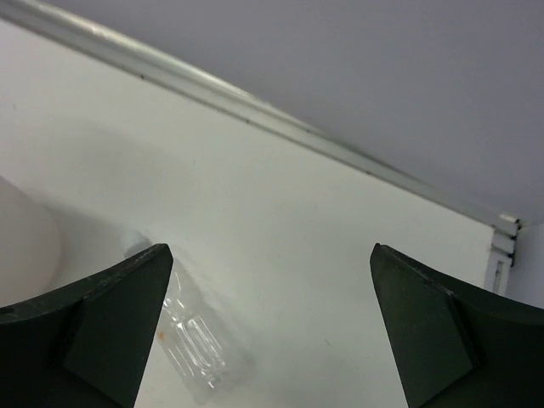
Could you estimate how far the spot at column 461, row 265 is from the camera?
about 0.456 meters

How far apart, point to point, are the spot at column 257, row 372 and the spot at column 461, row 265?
about 0.306 meters

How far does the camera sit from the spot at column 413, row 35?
about 0.320 meters

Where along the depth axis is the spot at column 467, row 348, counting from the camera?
about 0.074 meters

